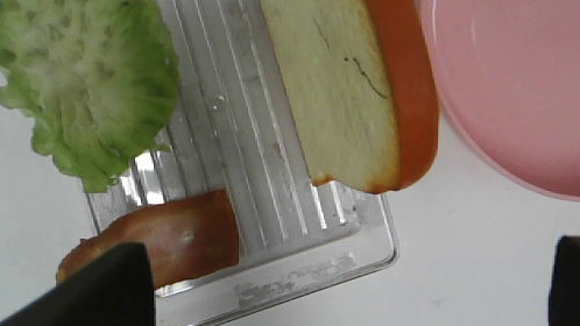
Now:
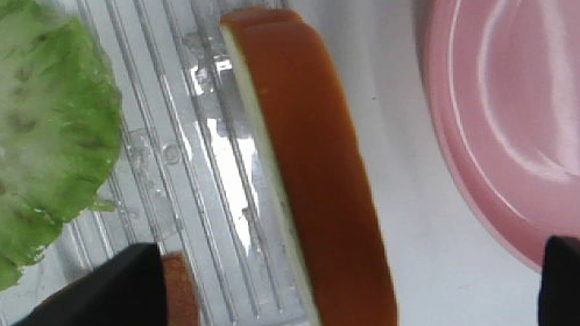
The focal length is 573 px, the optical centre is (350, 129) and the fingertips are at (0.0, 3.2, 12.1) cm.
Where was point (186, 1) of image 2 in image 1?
out of view
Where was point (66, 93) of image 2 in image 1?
[137, 52]
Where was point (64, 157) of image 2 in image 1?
[134, 103]
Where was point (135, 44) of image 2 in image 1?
[190, 18]
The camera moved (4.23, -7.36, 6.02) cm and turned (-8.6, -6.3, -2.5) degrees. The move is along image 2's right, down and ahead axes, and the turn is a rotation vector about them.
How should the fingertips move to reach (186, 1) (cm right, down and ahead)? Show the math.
Same point in image 1: out of view, so can't triangulate
Estimated depth ≈ 24.3 cm
Right of the camera = (x − centre x) × depth / focal length = (186 − 350) × 24.3 / 573 = -7.0 cm
Down from the camera = (y − centre y) × depth / focal length = (1 − 129) × 24.3 / 573 = -5.4 cm
Offset = (right, down, depth) − fingertips = (-7.0, -5.4, 24.3) − (0.0, 3.2, 12.1) = (-7.0, -8.6, 12.2) cm
Between the fingers? no
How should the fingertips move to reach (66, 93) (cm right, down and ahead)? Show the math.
Same point in image 1: (137, 52)
Lens distortion: small
Without the rotation = (137, 52) rotated by (8.6, 6.3, 2.5) degrees = (206, -42)
Disparity in x = 206 − 66 = 140 px
Pixels from centre = 206 − 350 = -144 px
Depth = (focal length × move right − pixels from centre × move ahead) / disparity = (573 × 4.23 − (-144) × 6.02) / 140 = (2423.79 − (-866.88)) / 140 = 3290.67 / 140 = 23.5 cm
Right of the camera ≈ -11.5 cm
Down from the camera ≈ -1.4 cm
Offset = (right, down, depth) − fingertips = (-11.5, -1.4, 23.5) − (0.0, 3.2, 12.1) = (-11.5, -4.6, 11.4) cm
Between the fingers? no
